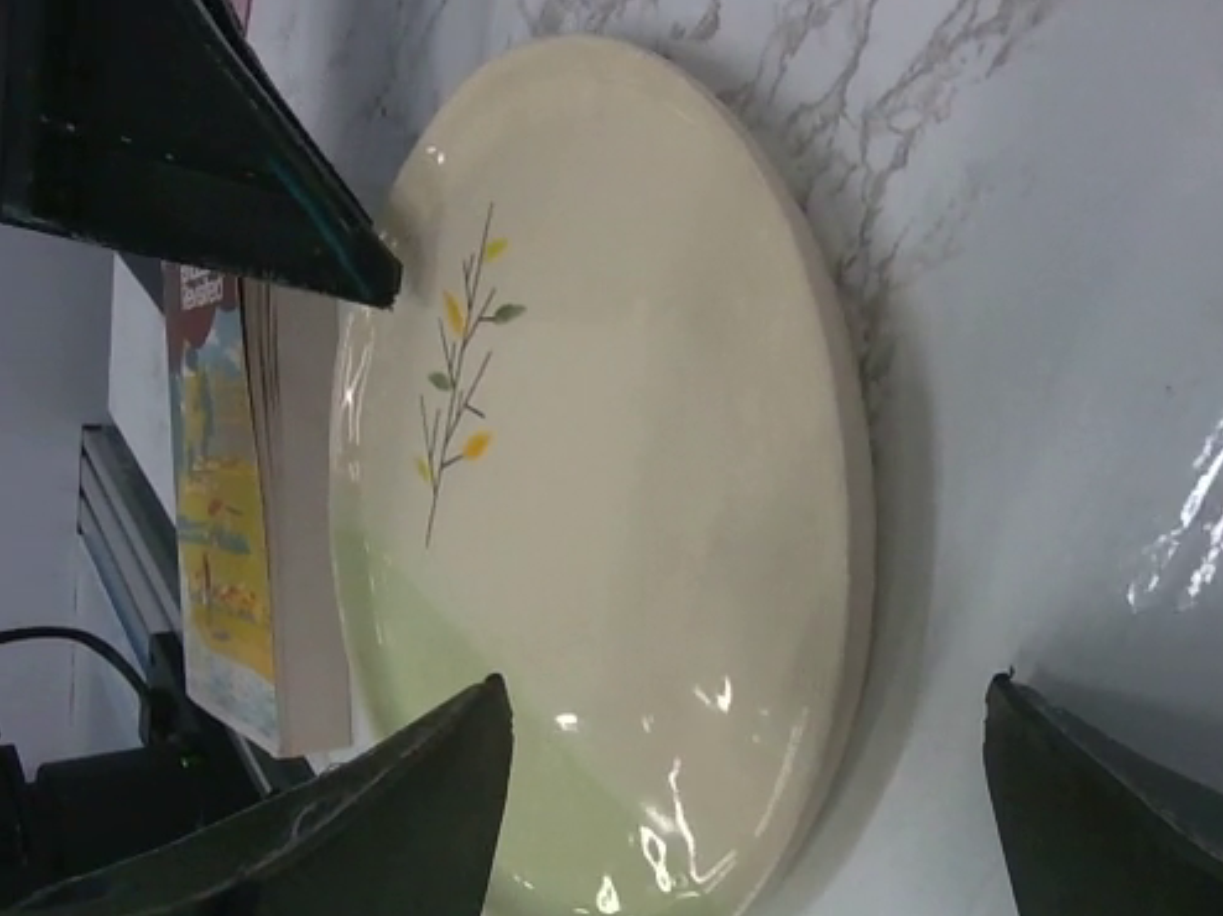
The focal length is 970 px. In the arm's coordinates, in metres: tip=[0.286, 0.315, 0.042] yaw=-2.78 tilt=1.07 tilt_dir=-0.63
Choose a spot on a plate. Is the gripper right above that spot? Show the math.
Plate: at (602, 449)
Spot straight below the gripper: (852, 693)
Offset right in the image: about -0.077 m
Offset up in the image: about 0.047 m
Image right, in the arm's axes = (cos(yaw), sin(yaw)) = (cos(-2.78), sin(-2.78)) = (-0.935, -0.354)
Image up, in the arm's axes = (-sin(yaw), cos(yaw)) = (0.354, -0.935)
Move = offset right * image right + offset up * image up = -0.077 * (-0.935, -0.354) + 0.047 * (0.354, -0.935) = (0.089, -0.017) m
Target = tip + move = (0.286, 0.315) + (0.089, -0.017) = (0.375, 0.298) m
Length of the move = sqrt(0.089^2 + (-0.017)^2) = 0.091 m
Lined up (within 0.02 m)? 0.091 >= 0.02, so no
